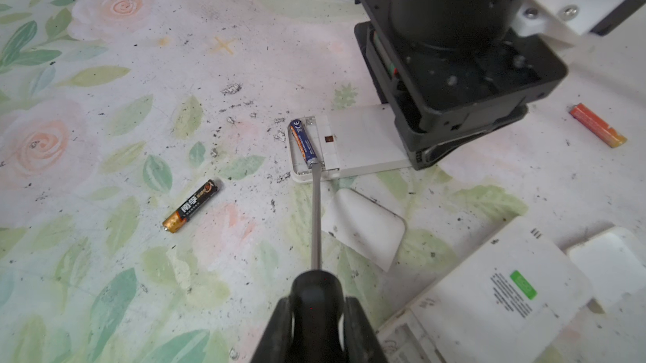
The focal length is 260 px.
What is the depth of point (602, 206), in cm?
19.8
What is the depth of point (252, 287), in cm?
17.2
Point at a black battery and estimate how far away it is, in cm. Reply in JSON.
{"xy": [191, 206], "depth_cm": 18.7}
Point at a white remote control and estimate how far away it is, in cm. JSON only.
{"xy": [355, 141], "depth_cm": 20.4}
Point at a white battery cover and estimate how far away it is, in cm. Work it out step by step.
Position in the image: (364, 231)
Opposite edges: (329, 203), (399, 248)
Size in pixels = √((399 − 329)² + (248 − 203)²) = 83 px
Real size ≈ 5.4 cm
Depth = focal length × real size / size in pixels = 260 × 5.4 / 83 = 16.9 cm
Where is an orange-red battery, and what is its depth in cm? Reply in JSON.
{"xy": [598, 126], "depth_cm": 22.2}
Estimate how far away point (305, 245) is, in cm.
18.4
